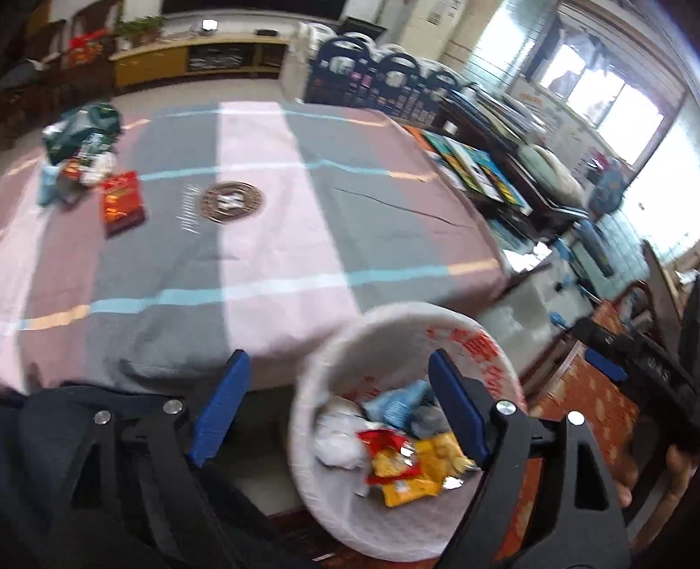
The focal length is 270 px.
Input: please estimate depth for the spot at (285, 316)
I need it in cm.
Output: ~24.7 centimeters.
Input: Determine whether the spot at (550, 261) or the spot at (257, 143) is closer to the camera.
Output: The spot at (257, 143).
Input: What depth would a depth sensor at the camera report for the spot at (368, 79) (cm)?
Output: ~129.5 centimeters.
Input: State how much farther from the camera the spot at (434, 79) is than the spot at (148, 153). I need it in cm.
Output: ~106.6 centimeters.
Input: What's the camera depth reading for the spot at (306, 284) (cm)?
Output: ~27.3 centimeters.
